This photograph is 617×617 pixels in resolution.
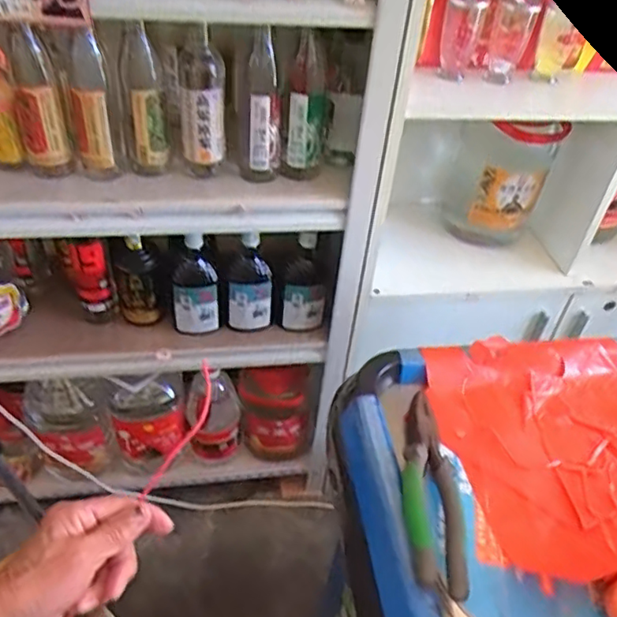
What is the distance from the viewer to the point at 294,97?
84.5 centimetres

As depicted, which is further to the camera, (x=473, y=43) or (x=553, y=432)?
(x=473, y=43)

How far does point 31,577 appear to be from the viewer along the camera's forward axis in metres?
0.38

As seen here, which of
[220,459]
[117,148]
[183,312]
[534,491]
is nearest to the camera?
[534,491]

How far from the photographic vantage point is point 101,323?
1157 mm

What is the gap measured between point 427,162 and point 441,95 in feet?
0.96

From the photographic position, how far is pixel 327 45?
0.88 metres

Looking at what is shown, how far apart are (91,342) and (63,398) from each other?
0.738 feet

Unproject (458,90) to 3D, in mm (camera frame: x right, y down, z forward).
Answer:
(244, -355, 973)

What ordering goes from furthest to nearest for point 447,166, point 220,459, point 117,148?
point 220,459, point 447,166, point 117,148

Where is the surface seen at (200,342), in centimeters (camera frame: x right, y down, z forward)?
(-20.4, 6.5, 112.6)

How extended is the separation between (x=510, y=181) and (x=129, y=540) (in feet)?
2.99

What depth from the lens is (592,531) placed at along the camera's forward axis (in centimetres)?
52.1

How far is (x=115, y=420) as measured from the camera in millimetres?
1270

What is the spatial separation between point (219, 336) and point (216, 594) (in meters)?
0.60

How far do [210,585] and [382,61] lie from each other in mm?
1124

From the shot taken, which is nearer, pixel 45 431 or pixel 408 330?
pixel 408 330

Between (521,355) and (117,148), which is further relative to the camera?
(117,148)

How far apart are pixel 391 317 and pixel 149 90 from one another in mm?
560

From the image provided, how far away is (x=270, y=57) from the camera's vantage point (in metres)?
0.83

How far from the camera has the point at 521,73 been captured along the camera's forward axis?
970 mm

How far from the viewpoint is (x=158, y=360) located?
1.11 metres

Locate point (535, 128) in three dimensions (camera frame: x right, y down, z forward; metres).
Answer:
(0.399, -0.317, 1.052)
